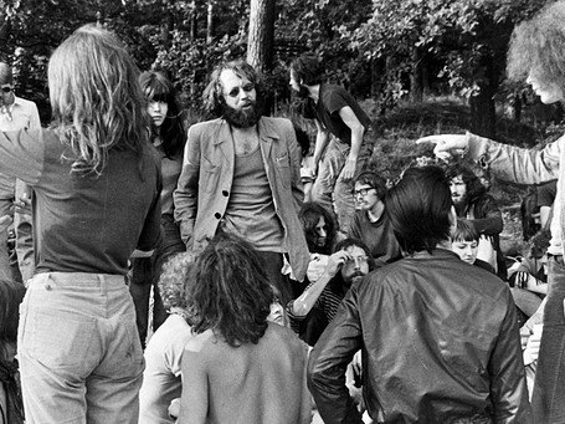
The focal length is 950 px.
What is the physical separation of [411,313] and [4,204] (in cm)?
403

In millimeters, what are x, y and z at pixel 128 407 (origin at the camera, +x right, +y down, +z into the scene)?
(-506, 641, 3123)

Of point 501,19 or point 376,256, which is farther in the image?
point 501,19

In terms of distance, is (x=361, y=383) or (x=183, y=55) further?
(x=183, y=55)

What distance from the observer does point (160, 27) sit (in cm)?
1966

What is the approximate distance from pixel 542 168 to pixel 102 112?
81.1 inches

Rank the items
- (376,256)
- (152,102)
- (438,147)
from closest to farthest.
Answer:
(438,147)
(152,102)
(376,256)

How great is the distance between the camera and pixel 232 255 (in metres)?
3.64

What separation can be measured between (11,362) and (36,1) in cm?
1283

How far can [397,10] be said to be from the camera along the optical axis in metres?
14.4

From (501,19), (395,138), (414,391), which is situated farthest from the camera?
(395,138)

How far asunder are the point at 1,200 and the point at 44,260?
3.63 m

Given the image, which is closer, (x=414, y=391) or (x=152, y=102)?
(x=414, y=391)

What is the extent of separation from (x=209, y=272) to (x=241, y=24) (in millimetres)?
15278

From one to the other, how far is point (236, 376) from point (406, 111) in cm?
1593

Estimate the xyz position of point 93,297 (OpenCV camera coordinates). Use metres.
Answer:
(-0.58, 0.27, 2.94)

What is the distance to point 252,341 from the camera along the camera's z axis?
3.56m

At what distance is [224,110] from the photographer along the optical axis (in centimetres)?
554

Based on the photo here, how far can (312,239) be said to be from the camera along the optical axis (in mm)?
6722

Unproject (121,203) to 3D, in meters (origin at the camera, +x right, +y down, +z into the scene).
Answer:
(-0.51, -0.03, 2.98)

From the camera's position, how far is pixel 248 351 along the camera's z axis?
3.55 m

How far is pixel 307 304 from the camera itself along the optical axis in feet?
19.7

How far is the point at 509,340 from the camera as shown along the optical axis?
3.06m
